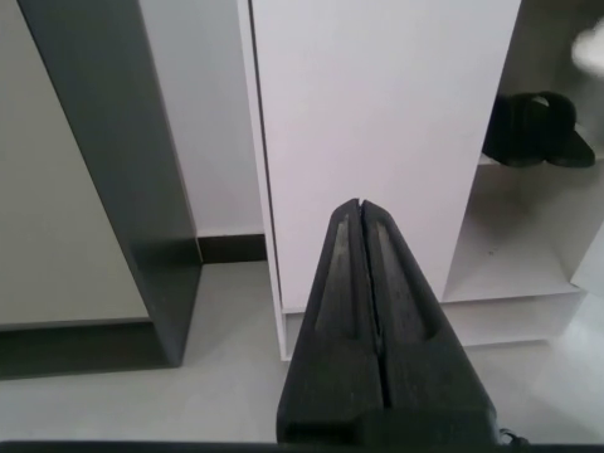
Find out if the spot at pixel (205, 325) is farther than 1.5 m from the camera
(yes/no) No.
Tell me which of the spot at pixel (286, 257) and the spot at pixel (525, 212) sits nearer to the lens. spot at pixel (286, 257)
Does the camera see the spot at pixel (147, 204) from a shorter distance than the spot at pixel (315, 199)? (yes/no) No.
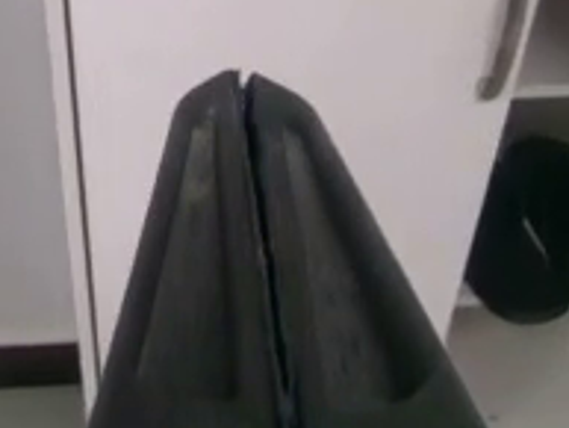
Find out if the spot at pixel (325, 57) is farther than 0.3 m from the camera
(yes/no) Yes.
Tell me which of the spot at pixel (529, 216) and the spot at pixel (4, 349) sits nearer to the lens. spot at pixel (529, 216)
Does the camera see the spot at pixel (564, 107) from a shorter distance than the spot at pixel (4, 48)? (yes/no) No.
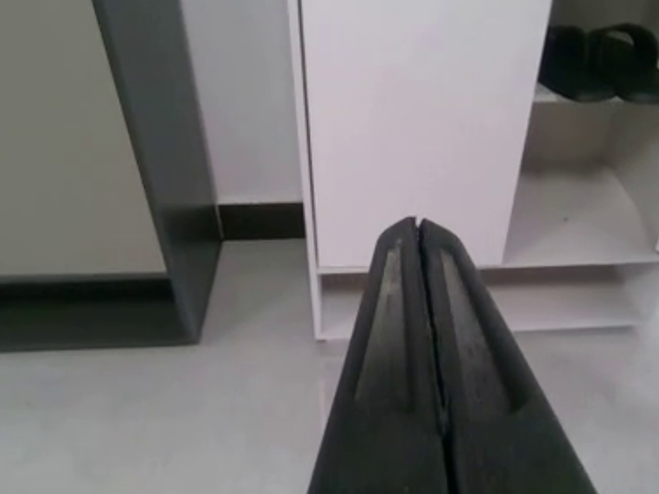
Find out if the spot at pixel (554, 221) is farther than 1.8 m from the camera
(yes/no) No.
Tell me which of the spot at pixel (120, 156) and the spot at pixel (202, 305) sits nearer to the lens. spot at pixel (120, 156)
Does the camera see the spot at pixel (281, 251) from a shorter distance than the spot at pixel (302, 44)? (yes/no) No.
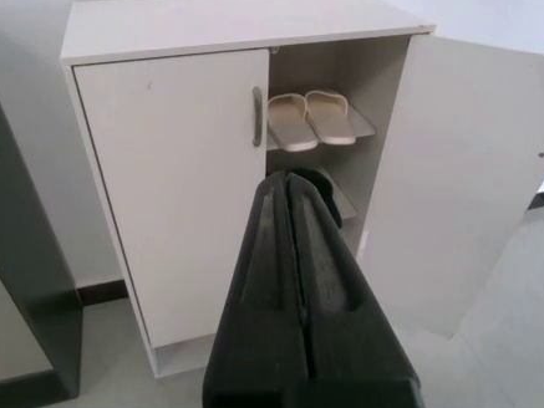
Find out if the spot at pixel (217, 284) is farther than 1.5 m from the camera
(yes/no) No.
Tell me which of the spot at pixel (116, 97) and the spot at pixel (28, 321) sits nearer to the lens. spot at pixel (116, 97)
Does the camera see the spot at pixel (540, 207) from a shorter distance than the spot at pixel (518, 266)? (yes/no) No.
